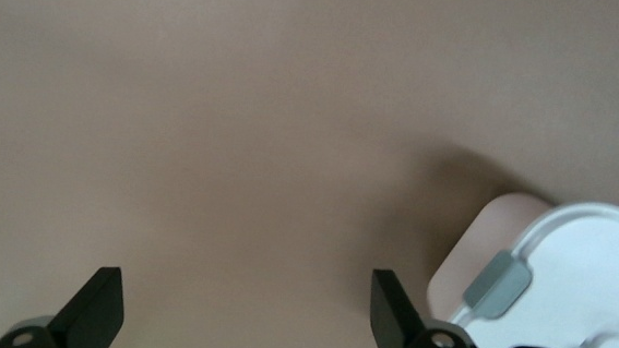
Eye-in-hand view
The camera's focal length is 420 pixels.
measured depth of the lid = 15 inches
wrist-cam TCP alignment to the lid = 10 inches right / 4 inches down
